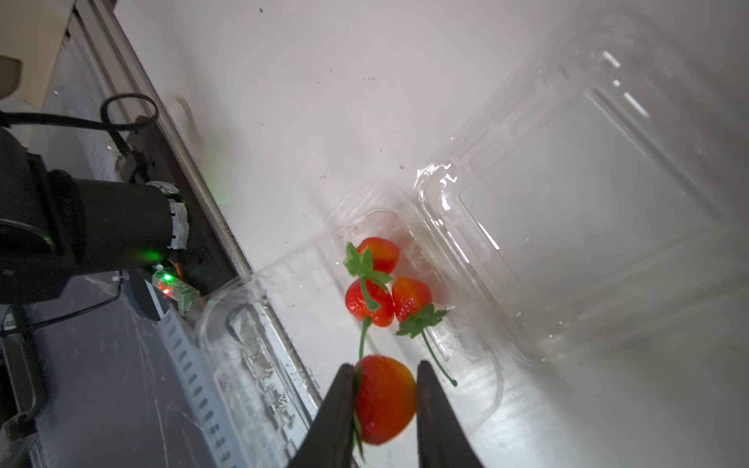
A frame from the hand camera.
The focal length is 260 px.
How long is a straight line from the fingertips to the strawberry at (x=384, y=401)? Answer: It measures 0.014m.
